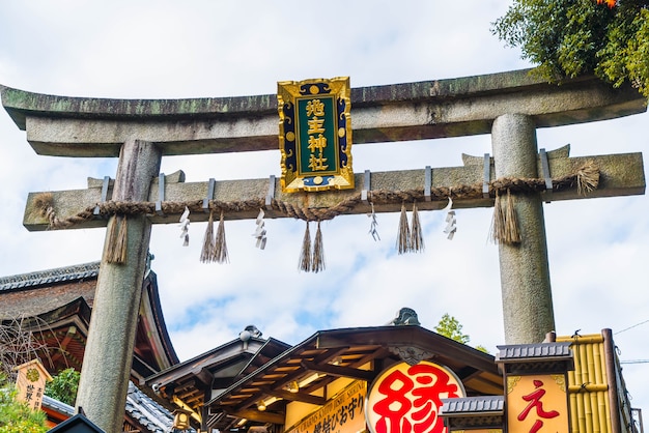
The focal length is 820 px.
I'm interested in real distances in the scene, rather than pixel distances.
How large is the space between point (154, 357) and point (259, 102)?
921cm

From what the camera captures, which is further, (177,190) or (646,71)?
(177,190)

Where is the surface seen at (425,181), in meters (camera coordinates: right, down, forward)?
(1.39, -0.48, 11.30)

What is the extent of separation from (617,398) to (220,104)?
24.0 ft

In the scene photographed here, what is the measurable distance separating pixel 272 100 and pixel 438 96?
8.02 feet

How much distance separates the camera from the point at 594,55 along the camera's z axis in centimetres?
1079

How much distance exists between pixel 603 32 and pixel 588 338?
474cm

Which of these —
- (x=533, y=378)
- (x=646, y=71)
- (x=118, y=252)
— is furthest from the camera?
(x=118, y=252)

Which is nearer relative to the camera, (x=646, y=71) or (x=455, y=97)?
(x=646, y=71)

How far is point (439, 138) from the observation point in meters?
12.0

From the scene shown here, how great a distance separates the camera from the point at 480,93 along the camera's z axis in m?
11.6

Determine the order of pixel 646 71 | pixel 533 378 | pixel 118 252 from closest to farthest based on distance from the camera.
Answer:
pixel 533 378
pixel 646 71
pixel 118 252

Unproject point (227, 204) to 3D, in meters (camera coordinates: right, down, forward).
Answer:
(-1.38, -0.17, 11.69)

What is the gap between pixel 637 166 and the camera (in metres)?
10.8

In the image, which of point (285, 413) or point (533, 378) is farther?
point (285, 413)

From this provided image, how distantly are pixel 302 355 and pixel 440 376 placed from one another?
1.47m

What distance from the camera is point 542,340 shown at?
31.9 feet

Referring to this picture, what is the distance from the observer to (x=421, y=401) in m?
8.34

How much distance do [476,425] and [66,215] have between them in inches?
303

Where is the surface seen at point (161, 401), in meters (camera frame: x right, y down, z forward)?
(-2.39, 2.71, 11.99)

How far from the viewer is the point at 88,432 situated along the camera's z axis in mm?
2680

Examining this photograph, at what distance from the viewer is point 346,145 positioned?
38.2ft

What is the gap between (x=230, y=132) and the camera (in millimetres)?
12281
